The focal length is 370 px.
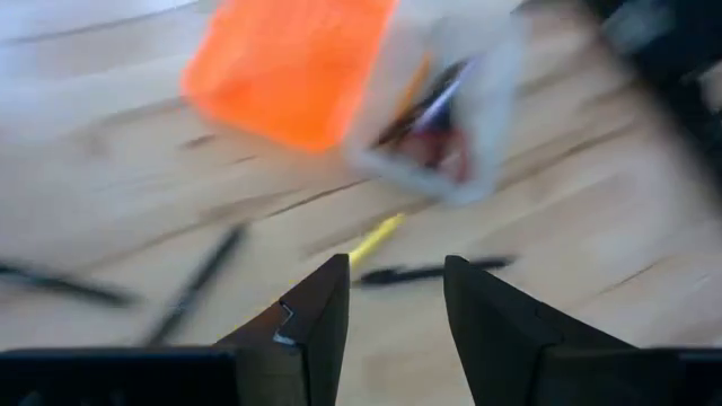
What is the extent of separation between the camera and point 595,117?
15.81 inches

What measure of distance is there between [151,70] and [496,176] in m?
0.341

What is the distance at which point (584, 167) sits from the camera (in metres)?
0.377

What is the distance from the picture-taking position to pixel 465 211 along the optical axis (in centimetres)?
33.1

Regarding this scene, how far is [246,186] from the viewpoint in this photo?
30.1 centimetres

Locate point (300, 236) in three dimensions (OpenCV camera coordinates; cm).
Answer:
(-5.1, 2.4, 29.5)

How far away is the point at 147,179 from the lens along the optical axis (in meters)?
0.294

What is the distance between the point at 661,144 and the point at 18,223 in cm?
62.1

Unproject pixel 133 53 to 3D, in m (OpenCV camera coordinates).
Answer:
(-0.217, -0.144, 0.341)

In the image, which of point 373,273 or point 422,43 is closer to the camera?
point 373,273

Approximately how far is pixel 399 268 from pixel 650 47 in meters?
0.393

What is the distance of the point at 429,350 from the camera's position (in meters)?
0.285

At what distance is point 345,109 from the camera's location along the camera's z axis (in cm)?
34.9

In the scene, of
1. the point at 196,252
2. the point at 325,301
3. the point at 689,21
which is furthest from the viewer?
the point at 689,21

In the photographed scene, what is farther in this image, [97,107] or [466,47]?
[466,47]

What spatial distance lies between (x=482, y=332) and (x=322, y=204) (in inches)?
9.37

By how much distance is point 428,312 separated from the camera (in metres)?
0.294

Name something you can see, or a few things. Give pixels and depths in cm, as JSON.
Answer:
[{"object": "black pen", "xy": [434, 271], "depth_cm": 30.4}, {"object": "yellow pen", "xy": [376, 236], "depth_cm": 30.0}]
